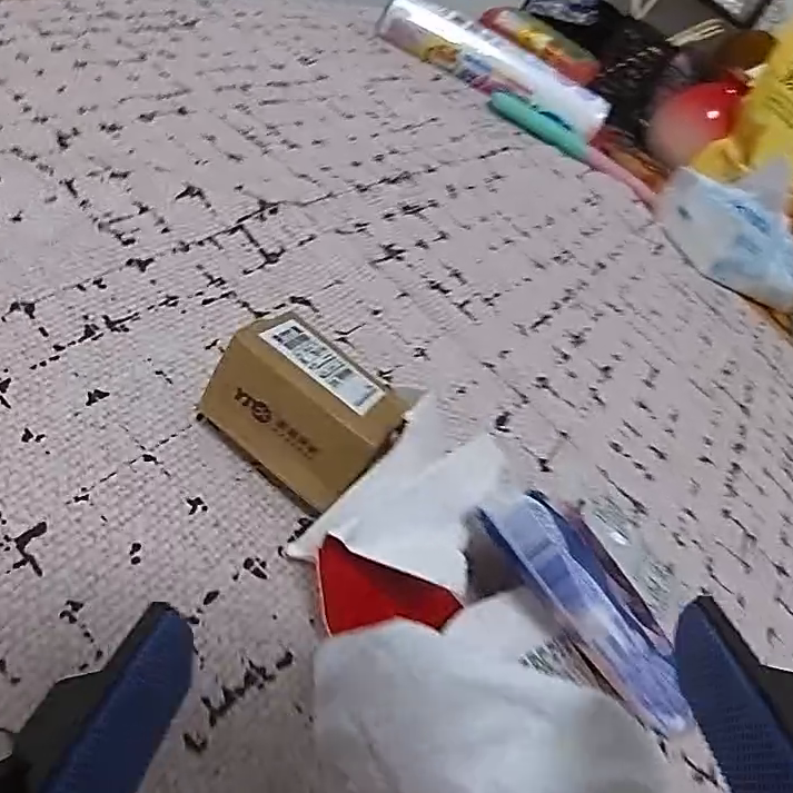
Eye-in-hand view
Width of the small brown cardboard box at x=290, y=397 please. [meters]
Looks like 0.046 m.
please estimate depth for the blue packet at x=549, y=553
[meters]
About 0.153 m from the camera.
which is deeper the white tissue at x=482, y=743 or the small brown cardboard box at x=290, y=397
Looks like the small brown cardboard box.
